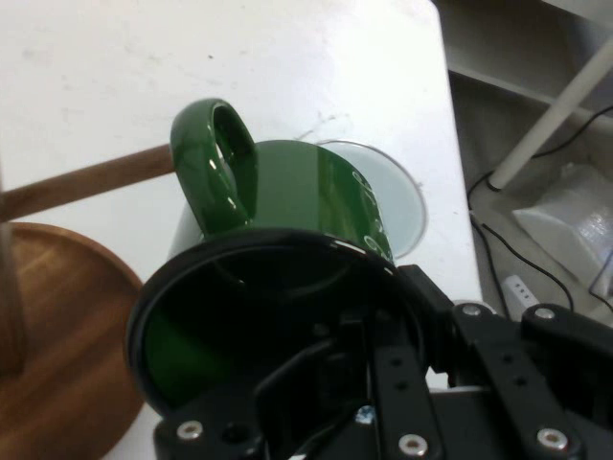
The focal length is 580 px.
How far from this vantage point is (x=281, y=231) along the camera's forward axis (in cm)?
14.3

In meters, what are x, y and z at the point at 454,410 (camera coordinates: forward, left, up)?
(0.112, -0.028, -0.035)

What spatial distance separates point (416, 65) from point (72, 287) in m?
0.394

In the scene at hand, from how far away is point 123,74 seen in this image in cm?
42.5

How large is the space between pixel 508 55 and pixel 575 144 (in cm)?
44.5

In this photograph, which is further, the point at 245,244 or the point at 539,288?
the point at 539,288

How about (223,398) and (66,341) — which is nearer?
(223,398)

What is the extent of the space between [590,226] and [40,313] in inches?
50.60

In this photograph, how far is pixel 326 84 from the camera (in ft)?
1.644

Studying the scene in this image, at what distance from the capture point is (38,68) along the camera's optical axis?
0.401 meters

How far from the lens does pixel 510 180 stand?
1.440 m

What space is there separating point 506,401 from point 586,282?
4.445ft

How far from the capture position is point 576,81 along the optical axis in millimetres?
1147

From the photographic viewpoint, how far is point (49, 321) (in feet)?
0.972

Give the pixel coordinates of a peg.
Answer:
[86, 180]

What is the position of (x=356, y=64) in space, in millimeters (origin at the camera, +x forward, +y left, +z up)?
(533, -46, 151)

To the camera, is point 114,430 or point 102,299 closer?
point 114,430

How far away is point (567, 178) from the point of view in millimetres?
1425
